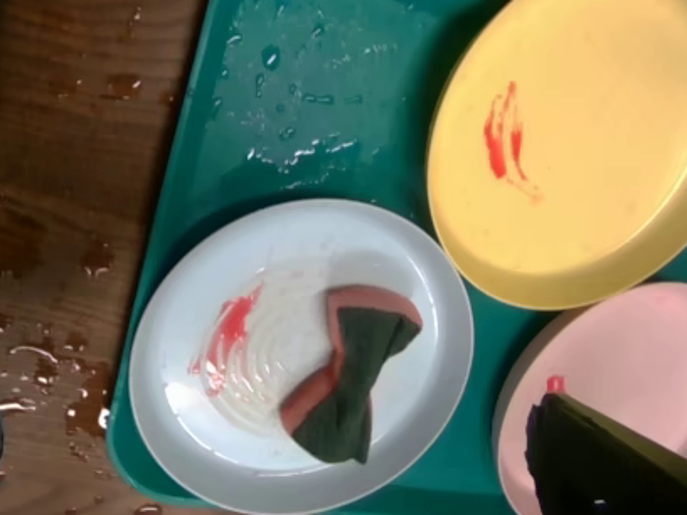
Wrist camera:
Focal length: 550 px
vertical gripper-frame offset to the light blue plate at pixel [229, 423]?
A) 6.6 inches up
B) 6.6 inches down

B

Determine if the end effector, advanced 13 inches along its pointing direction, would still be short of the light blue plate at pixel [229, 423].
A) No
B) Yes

A

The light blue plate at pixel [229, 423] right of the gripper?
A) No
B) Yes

A

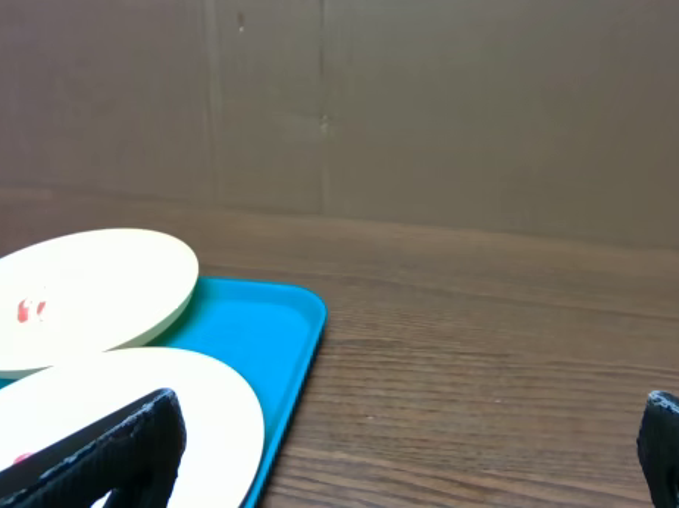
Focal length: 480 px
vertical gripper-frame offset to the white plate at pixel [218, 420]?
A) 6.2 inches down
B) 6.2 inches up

A

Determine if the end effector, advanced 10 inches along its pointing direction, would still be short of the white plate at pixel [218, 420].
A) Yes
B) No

B

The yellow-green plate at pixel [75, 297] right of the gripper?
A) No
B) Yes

A

